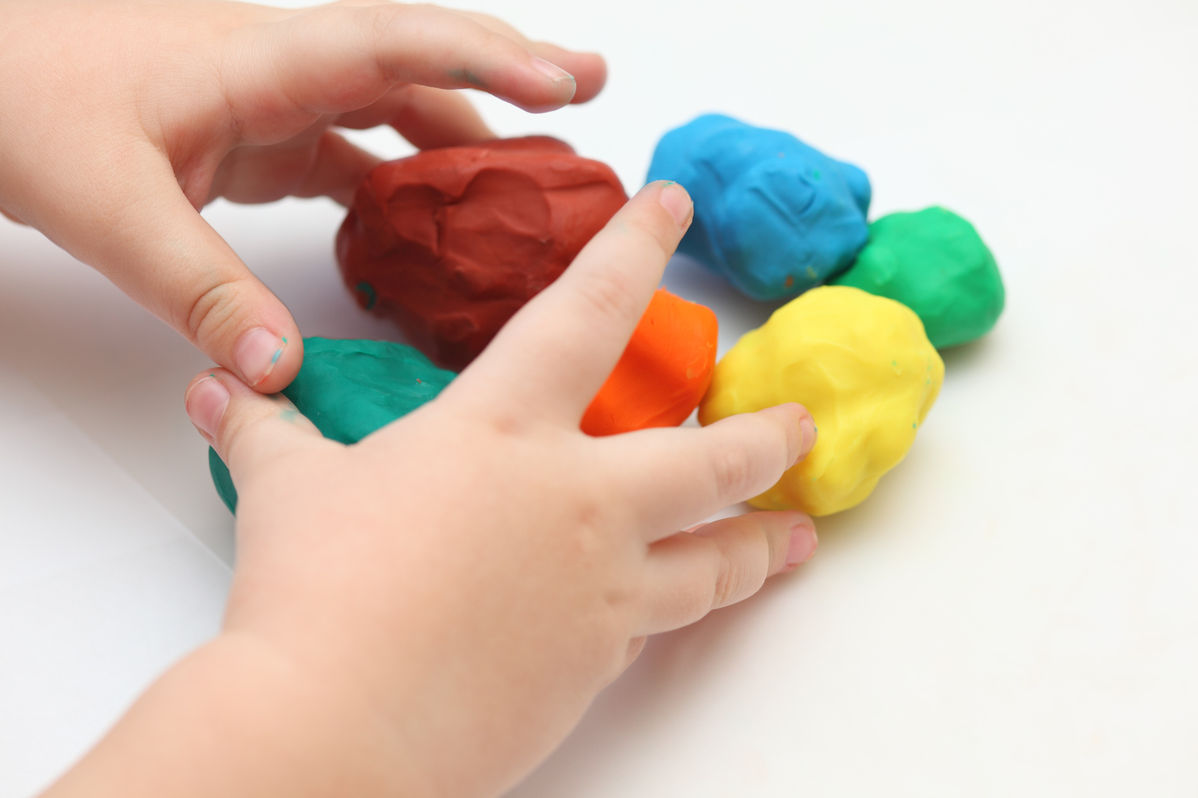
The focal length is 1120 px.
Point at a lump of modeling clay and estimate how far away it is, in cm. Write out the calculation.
Location: (471, 235)
Edges: (353, 290), (614, 173)
Apparent size = √((614 − 353)² + (290 − 173)²) = 286 px
True size ≈ 6.4 cm
Depth = focal length × true size ÷ apparent size = 1120 × 6.4 ÷ 286 = 25.1 cm
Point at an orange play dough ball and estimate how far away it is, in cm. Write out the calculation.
Location: (658, 369)
Edges: (609, 434), (705, 307)
Apparent size = √((705 − 609)² + (434 − 307)²) = 159 px
True size ≈ 3.2 cm
Depth = focal length × true size ÷ apparent size = 1120 × 3.2 ÷ 159 = 22.5 cm
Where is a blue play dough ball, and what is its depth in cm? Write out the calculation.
Location: (766, 205)
Edges: (658, 142), (854, 258)
Apparent size = √((854 − 658)² + (258 − 142)²) = 228 px
True size ≈ 5.4 cm
Depth = focal length × true size ÷ apparent size = 1120 × 5.4 ÷ 228 = 26.5 cm
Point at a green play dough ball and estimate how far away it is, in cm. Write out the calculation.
Location: (353, 391)
Edges: (209, 462), (424, 357)
Apparent size = √((424 − 209)² + (462 − 357)²) = 239 px
True size ≈ 4.6 cm
Depth = focal length × true size ÷ apparent size = 1120 × 4.6 ÷ 239 = 21.6 cm
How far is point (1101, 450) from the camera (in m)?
0.260
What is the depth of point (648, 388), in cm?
22.9
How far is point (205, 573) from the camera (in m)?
0.228
